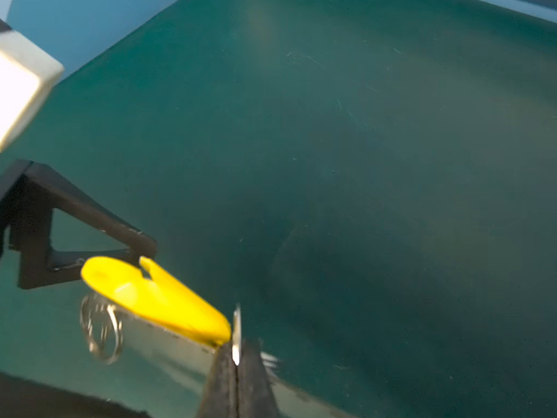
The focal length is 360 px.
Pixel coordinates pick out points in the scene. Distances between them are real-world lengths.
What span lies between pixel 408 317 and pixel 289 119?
0.768 ft

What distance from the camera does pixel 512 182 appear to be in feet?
1.225

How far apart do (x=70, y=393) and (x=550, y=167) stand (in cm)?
42.2

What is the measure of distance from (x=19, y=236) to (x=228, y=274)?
0.207 m

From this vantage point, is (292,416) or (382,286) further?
(382,286)

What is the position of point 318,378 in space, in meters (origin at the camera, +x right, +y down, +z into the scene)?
(0.028, 0.121, 0.313)

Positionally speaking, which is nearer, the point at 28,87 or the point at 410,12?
the point at 28,87

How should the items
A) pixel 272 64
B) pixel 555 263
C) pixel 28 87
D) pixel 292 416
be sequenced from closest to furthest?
1. pixel 28 87
2. pixel 292 416
3. pixel 555 263
4. pixel 272 64

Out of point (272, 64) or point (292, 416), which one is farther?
point (272, 64)

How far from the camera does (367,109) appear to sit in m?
0.435

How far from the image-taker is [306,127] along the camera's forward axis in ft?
1.421

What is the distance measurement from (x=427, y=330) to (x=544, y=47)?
35.1 cm

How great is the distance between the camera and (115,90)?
51.0 cm

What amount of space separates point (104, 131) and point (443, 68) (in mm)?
443

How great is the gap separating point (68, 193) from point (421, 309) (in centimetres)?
28.2

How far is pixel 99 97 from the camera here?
507mm

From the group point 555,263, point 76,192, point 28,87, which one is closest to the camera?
point 28,87

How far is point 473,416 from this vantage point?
296 millimetres

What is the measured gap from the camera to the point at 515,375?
0.999 feet

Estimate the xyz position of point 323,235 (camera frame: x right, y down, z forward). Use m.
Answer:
(0.041, 0.021, 0.368)

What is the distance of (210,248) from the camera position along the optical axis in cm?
37.3

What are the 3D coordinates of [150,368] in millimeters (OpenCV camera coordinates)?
(-113, 127, 326)

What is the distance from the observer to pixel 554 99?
1.352ft
